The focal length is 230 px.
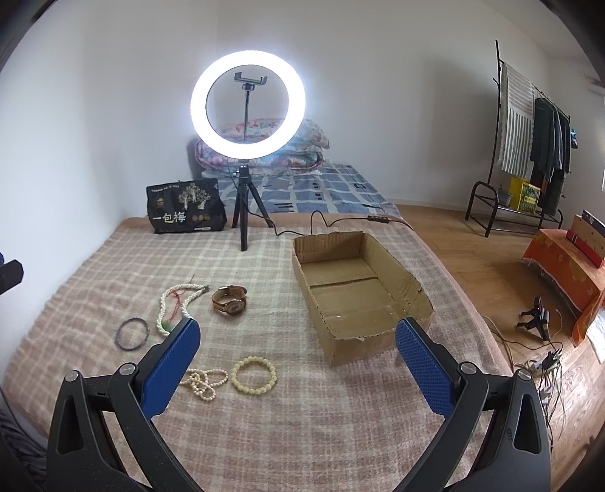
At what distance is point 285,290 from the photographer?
423mm

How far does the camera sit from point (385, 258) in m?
0.426

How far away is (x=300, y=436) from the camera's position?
0.667ft

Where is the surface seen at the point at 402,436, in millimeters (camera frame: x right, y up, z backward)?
(124, -219, -190)

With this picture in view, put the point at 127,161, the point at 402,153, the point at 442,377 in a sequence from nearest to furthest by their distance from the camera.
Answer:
the point at 442,377, the point at 127,161, the point at 402,153

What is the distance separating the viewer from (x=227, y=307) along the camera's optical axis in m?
0.364

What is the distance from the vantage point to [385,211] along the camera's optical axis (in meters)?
0.821

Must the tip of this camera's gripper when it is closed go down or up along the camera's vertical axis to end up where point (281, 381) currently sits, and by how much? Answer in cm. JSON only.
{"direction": "down", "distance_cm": 13.2}

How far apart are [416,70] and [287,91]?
5.345 ft

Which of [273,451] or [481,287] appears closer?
[273,451]

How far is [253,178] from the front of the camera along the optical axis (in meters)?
1.207

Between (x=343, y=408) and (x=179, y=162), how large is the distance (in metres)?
1.256

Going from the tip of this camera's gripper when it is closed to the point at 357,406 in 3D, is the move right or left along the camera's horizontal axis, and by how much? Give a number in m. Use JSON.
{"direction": "right", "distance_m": 0.072}

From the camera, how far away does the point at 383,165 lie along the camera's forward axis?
5.505 ft

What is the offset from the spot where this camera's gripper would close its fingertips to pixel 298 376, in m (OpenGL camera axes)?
(0.000, -0.127, -0.145)

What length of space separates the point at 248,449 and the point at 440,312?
0.378 m

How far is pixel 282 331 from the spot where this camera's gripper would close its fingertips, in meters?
0.231

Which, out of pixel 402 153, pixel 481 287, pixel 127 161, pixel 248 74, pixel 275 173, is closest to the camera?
pixel 248 74

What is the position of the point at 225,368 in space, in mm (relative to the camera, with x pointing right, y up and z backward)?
(-100, -160, -280)

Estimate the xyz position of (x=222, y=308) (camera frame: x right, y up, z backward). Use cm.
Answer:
(-12.5, -9.4, -36.6)

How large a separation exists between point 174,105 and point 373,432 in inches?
53.63

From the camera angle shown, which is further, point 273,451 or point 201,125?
point 201,125

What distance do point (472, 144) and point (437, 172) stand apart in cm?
48.6

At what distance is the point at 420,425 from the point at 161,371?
294 millimetres

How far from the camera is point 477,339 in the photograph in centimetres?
29.3

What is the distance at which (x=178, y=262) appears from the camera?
491mm

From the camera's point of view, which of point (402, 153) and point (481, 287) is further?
point (402, 153)
